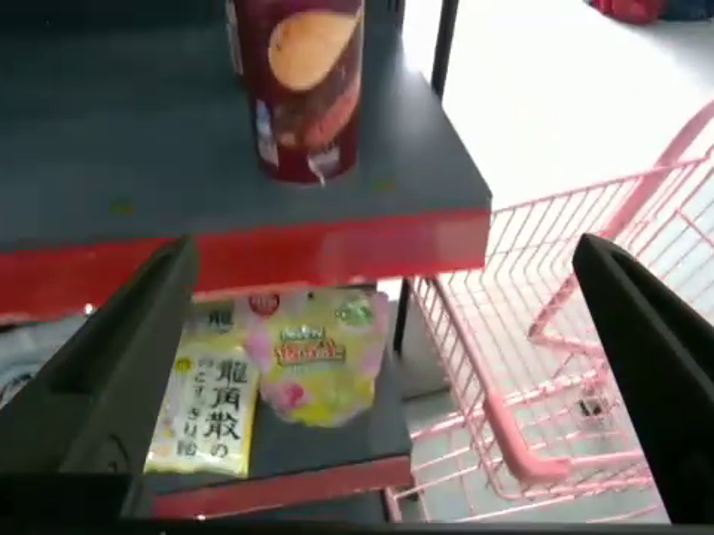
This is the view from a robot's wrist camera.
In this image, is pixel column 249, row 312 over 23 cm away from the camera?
Yes.

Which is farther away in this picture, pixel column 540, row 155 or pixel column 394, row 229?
I'd go with pixel column 540, row 155.

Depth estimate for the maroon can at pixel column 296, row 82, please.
Its depth is about 26 cm.

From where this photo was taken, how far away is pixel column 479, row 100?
Looks like 206 cm.

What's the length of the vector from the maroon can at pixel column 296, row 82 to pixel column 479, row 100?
That's roughly 198 cm.

